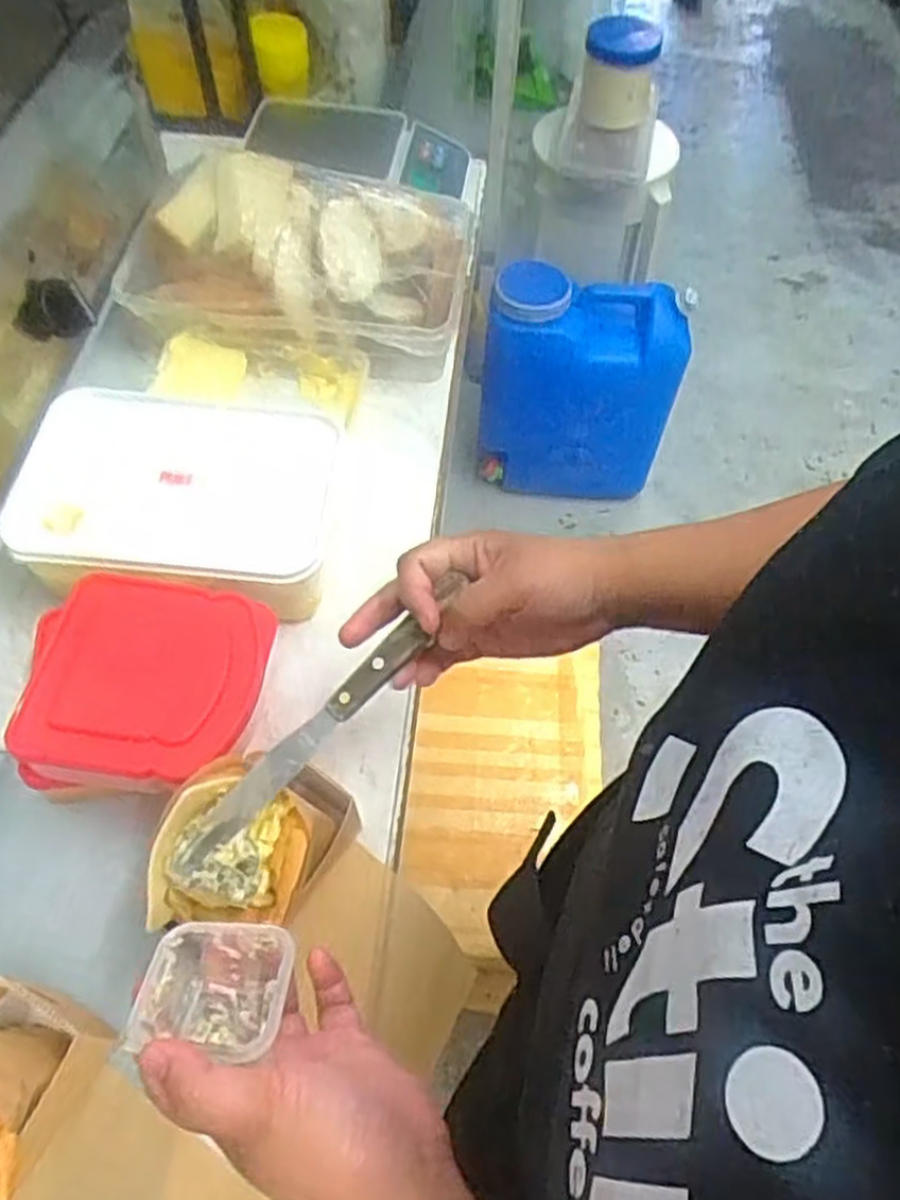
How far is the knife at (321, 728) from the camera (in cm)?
41.7
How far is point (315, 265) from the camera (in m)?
0.670
